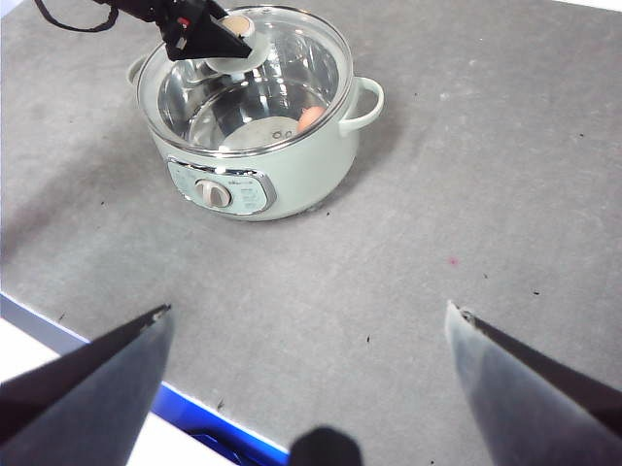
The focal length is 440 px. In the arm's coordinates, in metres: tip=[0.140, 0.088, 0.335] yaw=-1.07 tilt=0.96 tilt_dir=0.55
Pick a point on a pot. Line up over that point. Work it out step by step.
Pot: pixel (293, 180)
Where the gripper would land: (339, 455)
Gap right in the image: about -0.042 m
Gap up in the image: about 0.251 m
Image right, in the arm's axes = (cos(yaw), sin(yaw)) = (cos(-1.07), sin(-1.07)) = (0.480, -0.877)
Image up, in the arm's axes = (-sin(yaw), cos(yaw)) = (0.877, 0.480)
Move = gap right * image right + gap up * image up = -0.042 * (0.480, -0.877) + 0.251 * (0.877, 0.480) = (0.200, 0.157) m
New position = tip + move = (0.140, 0.088) + (0.200, 0.157) = (0.340, 0.245) m
Distance to move = sqrt(0.200^2 + 0.157^2) = 0.254 m
Lined up to begin with (within 0.02 m)? 0.254 >= 0.02, so no
